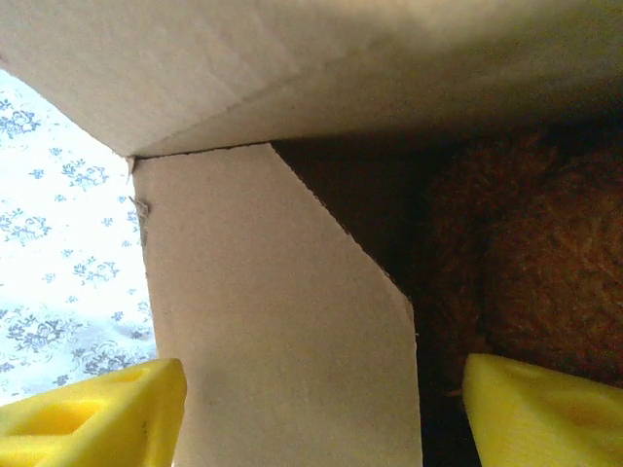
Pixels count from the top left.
Prompt: From the camera, how far is the spot at [33, 241]?
Response: 41.7 cm

Prompt: How far into the scene is the spot at [115, 424], counting from the camera?
Response: 6.4 cm

Prompt: Looking at this photo, what's the depth of the spot at [8, 238]?
Response: 40.3 cm

Prompt: Is the spot at [13, 328] nearer the camera than the spot at [558, 411], or is it the reverse?
Response: the spot at [558, 411]

Prompt: What is the distance between the camera and the spot at [28, 421]?
Response: 6.4 cm

Prompt: Is the spot at [128, 427] out past 2.8 cm from the camera?
Response: yes

